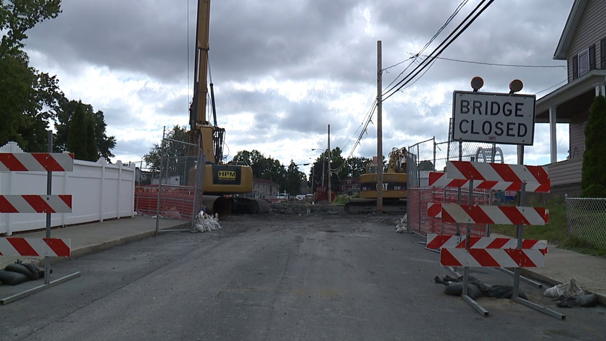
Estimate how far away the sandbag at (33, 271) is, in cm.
760.5
